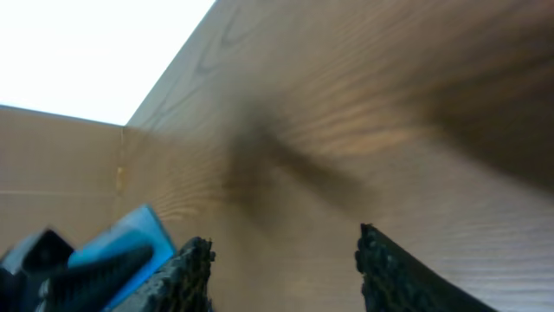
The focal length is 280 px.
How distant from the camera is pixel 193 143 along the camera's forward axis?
47.8 cm

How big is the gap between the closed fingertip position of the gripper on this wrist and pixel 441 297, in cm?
5.2

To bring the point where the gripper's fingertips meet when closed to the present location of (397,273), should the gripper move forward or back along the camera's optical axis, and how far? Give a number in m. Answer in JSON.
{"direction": "back", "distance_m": 0.028}

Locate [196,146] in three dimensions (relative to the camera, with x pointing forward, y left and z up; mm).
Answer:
(466, 130, 13)

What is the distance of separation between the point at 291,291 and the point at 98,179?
0.746 m

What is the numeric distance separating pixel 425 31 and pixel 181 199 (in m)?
0.423

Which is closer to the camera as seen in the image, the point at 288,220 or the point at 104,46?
the point at 288,220

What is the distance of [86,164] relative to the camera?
0.788 meters

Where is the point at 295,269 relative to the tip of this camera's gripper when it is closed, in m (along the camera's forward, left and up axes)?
(0.169, -0.020, -0.074)

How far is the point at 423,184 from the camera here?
0.189 m

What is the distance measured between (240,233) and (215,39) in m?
0.324

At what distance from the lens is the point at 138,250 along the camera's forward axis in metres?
0.190

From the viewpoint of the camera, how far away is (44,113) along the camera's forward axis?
0.748 m

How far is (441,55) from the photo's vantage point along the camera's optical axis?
0.628 ft

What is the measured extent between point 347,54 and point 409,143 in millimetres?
103

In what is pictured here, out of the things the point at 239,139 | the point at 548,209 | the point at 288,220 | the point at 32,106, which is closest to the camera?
the point at 548,209

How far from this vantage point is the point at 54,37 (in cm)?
52.8

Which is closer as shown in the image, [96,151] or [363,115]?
[363,115]

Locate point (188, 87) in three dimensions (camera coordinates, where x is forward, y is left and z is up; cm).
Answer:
(52.9, 16.2, 12.6)

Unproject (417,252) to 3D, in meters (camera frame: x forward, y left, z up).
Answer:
(0.185, -0.095, -0.065)

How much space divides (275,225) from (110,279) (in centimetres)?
15.9

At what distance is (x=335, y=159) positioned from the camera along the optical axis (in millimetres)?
248

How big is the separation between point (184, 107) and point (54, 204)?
0.485 metres

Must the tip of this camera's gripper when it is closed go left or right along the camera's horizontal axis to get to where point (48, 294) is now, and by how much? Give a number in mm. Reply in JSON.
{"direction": "left", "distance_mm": 133}

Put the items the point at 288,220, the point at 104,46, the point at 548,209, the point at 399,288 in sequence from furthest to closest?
the point at 104,46
the point at 288,220
the point at 548,209
the point at 399,288

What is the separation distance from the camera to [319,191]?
0.255 metres

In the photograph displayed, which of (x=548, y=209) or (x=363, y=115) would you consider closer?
(x=548, y=209)
